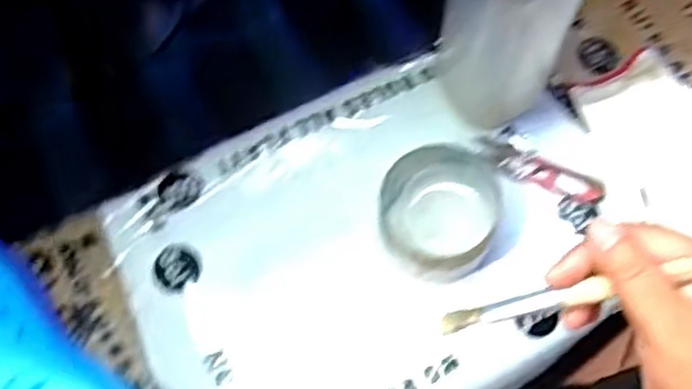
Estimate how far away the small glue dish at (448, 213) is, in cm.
52.1
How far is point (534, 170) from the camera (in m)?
0.560
